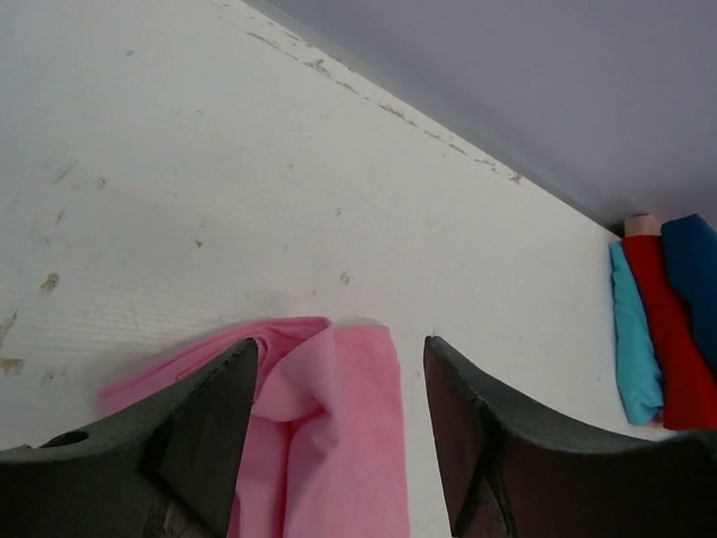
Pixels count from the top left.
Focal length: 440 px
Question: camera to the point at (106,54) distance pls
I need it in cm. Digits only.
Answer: 22.8

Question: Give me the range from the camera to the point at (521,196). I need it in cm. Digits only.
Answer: 44.0

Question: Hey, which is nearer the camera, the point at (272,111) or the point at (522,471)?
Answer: point at (522,471)

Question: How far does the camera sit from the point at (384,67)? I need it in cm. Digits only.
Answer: 34.5

